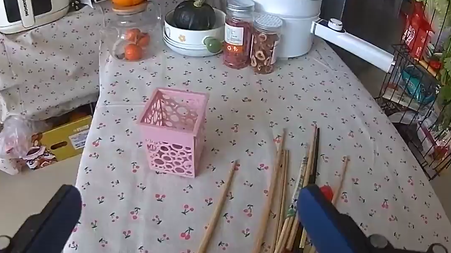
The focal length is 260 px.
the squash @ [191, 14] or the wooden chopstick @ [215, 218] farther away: the squash
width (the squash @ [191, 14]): 10 centimeters
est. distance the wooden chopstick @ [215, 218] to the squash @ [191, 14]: 43 centimeters
